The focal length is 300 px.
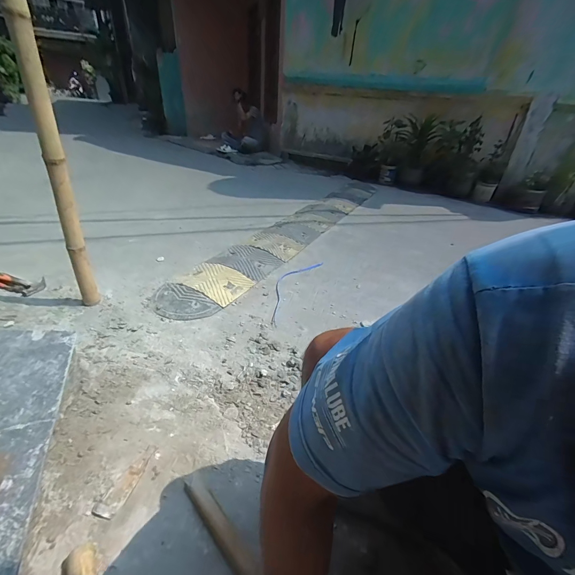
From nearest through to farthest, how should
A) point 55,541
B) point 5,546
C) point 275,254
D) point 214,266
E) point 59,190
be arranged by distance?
1. point 5,546
2. point 55,541
3. point 59,190
4. point 214,266
5. point 275,254

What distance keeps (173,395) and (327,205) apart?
6.644 feet

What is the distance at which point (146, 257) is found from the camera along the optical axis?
1.584m

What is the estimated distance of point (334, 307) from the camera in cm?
128.2

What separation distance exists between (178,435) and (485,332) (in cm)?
70.1

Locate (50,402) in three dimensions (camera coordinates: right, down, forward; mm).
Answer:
(-470, 227, 593)

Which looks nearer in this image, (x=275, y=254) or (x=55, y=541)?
(x=55, y=541)

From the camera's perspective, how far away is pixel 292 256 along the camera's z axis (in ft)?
5.476

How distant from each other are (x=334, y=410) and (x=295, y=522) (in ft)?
0.455

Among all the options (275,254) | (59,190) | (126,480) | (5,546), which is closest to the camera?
(5,546)

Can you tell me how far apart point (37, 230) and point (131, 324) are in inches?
49.00

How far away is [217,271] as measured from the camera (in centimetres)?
140.9

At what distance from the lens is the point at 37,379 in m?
0.633

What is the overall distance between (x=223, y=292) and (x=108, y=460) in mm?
771

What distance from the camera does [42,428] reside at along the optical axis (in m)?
0.545

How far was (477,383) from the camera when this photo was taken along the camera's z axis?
0.150 m

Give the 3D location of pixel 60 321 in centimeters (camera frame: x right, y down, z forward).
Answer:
(-84.1, 12.6, 110.8)

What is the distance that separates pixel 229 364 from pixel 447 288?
874 millimetres

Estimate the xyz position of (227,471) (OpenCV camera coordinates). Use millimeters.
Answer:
(-124, 384, 623)

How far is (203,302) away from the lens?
3.985ft

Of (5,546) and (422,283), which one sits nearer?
(5,546)

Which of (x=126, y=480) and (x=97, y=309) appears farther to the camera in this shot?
(x=97, y=309)

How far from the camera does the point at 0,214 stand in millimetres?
2008
